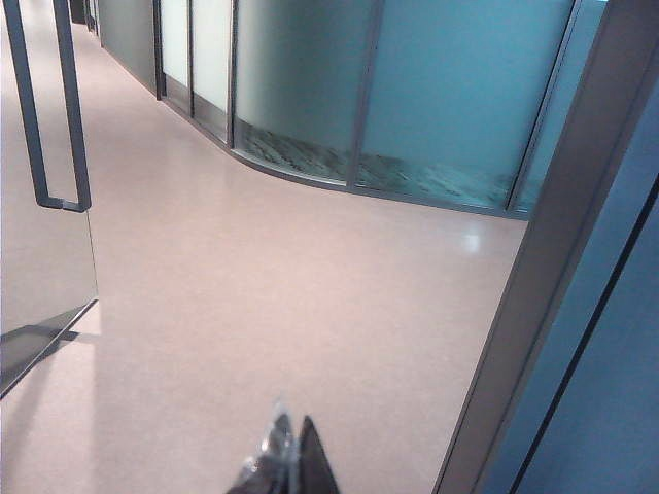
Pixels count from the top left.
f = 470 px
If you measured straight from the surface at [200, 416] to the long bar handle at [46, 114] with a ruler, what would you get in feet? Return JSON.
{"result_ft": 2.9}
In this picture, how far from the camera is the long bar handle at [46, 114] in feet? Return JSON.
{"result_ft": 4.0}
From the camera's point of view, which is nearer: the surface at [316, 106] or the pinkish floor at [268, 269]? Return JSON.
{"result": "pinkish floor at [268, 269]"}
